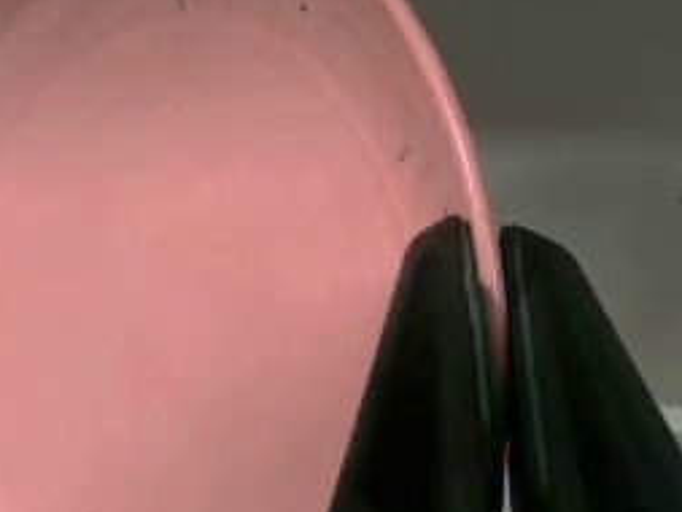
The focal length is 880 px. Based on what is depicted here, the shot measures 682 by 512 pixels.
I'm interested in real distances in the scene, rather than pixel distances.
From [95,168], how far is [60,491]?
0.08 meters

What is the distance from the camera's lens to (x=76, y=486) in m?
0.21

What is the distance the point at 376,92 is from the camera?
6.34 inches

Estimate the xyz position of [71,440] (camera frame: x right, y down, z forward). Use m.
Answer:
(-0.064, 0.044, 0.213)

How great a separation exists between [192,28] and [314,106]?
0.115ft

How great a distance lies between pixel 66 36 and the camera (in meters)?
0.20

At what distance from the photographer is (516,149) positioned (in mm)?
259

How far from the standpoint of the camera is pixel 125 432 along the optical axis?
20.4 centimetres

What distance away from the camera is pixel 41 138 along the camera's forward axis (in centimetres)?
21.6

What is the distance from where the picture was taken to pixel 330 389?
6.69 inches

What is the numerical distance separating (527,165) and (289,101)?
0.10m

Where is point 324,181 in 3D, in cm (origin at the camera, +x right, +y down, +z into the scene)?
(-0.3, -1.4, 17.2)

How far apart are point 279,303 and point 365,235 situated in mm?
26

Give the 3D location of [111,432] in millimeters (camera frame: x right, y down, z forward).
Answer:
(-52, 41, 206)

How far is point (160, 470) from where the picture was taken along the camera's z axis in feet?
0.65

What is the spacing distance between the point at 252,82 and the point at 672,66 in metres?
0.14

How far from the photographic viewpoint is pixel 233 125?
0.18 meters
